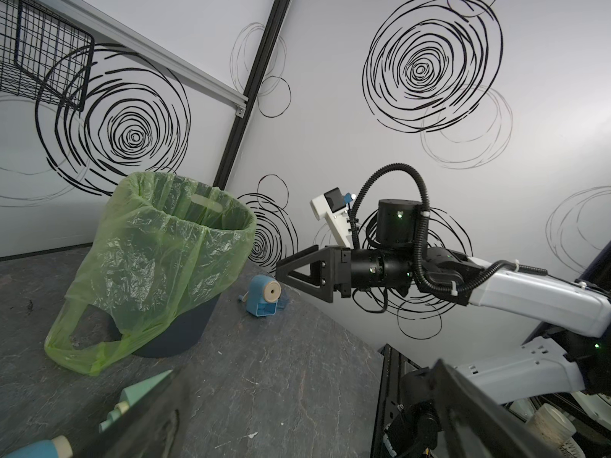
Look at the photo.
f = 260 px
Tell me which of the spot at (587, 47) and the spot at (284, 417) sits nearer to the lens. Reply in plain English. Answer: Of the spot at (284, 417) and the spot at (587, 47), the one nearer the lens is the spot at (284, 417).
Find which of the spot at (561, 222) and the spot at (349, 281) lies farther from the camera. Reply in plain English. Answer: Of the spot at (561, 222) and the spot at (349, 281), the one farther from the camera is the spot at (561, 222).
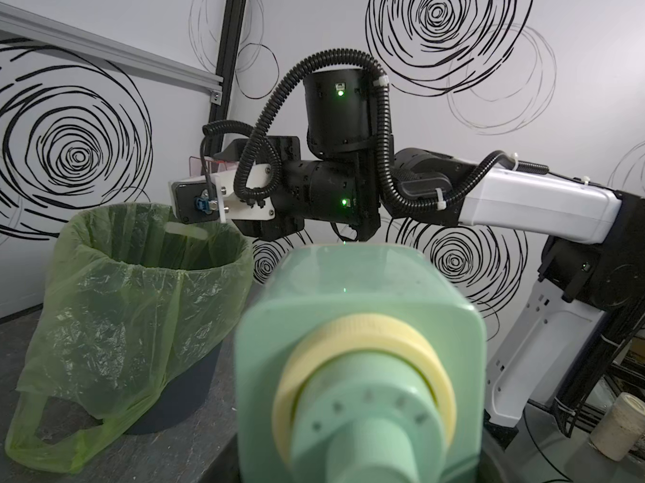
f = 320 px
Tell me which of the spot at (88, 460) and the spot at (241, 467) sits nearer to the lens. Reply in plain English. Answer: Of the spot at (241, 467) and the spot at (88, 460), the one nearer the lens is the spot at (241, 467).
Find which of the spot at (67, 236) and the spot at (458, 55) lies farther from the camera. Reply in plain English. Answer: Of the spot at (67, 236) and the spot at (458, 55), the one farther from the camera is the spot at (458, 55).
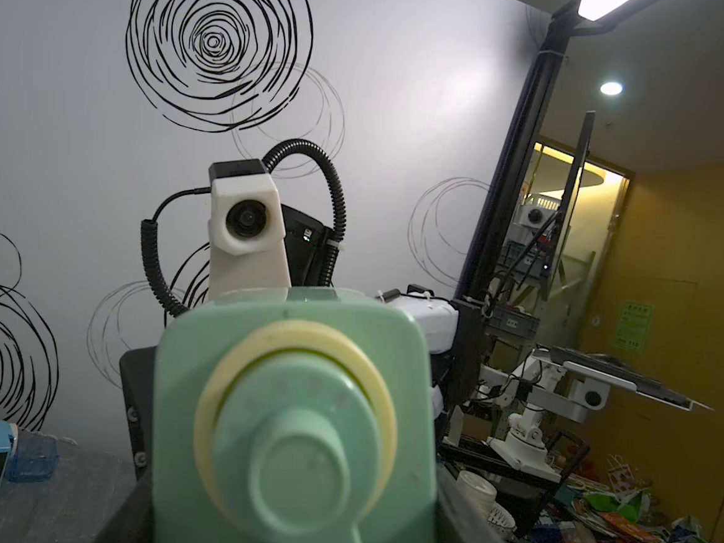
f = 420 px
Tell me which of the spot at (139, 514) and the spot at (421, 212) sits nearer to the lens. Reply in plain English. Answer: Of the spot at (421, 212) and the spot at (139, 514), the one nearer the lens is the spot at (139, 514).
Find which of the spot at (466, 169) and the spot at (67, 131) lies farther from the camera. Reply in plain English. Answer: Of the spot at (466, 169) and the spot at (67, 131), the one farther from the camera is the spot at (466, 169).
